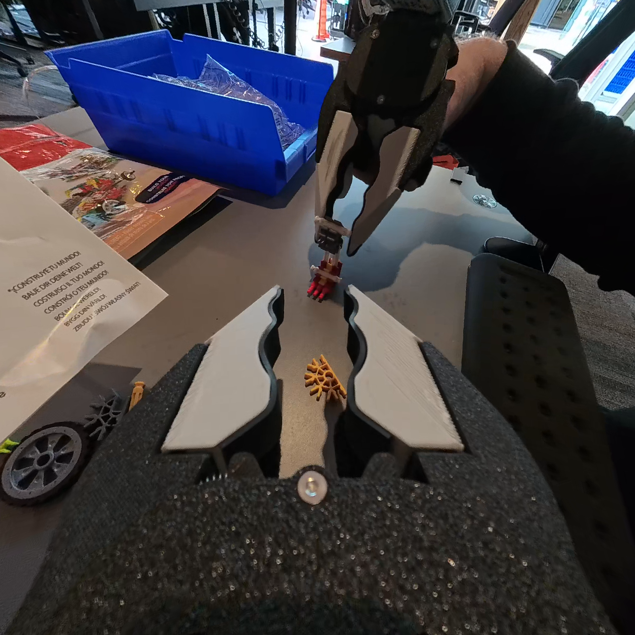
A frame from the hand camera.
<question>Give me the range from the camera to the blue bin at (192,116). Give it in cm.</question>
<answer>about 30.3 cm</answer>
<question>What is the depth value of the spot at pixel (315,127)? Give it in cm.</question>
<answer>about 37.6 cm</answer>
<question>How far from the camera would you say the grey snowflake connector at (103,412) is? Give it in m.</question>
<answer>about 0.179 m</answer>
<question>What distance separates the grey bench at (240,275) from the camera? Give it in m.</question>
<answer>about 0.270 m</answer>
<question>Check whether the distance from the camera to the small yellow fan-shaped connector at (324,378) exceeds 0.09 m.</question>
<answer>yes</answer>
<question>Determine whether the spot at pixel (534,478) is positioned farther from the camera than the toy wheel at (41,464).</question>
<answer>no</answer>
